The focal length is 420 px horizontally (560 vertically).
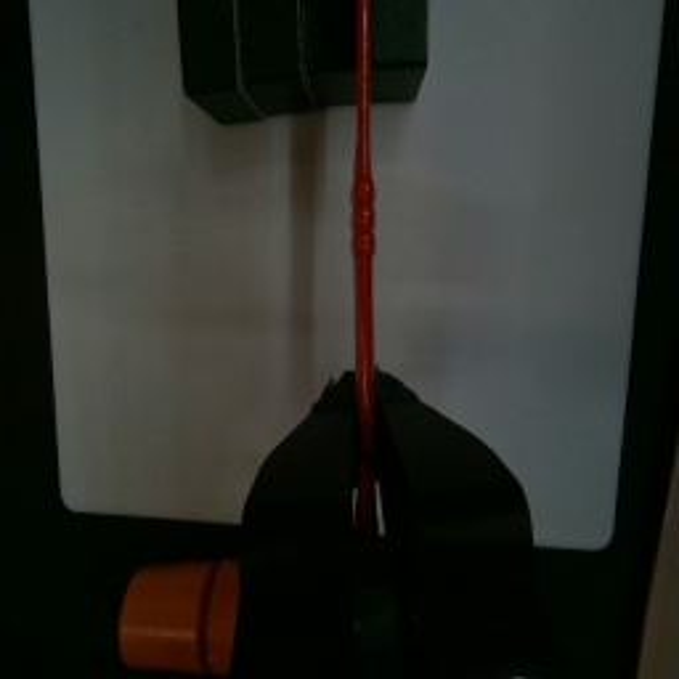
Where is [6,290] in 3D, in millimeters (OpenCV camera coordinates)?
(-165, -18, 202)

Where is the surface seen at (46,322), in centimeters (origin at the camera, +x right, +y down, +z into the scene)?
(-14.6, -0.7, 20.2)

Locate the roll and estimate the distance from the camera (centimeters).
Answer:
[279,54], 14.4 centimeters

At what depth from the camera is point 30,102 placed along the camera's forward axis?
0.191m

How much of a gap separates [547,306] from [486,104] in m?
0.072

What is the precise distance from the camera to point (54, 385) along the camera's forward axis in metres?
0.206

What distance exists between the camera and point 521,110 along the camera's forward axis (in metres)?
0.177

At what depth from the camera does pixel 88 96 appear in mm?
189

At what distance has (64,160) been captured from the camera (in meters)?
0.193

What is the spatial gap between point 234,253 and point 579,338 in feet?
0.525

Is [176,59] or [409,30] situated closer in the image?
[409,30]

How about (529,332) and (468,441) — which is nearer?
(468,441)

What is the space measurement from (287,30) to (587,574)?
222mm

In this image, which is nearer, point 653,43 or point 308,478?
point 308,478

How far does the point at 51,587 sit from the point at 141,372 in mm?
105

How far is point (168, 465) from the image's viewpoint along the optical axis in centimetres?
20.7

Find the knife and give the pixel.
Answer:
(356, 213)

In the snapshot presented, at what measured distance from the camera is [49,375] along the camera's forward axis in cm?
20.6

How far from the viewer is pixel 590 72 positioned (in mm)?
174
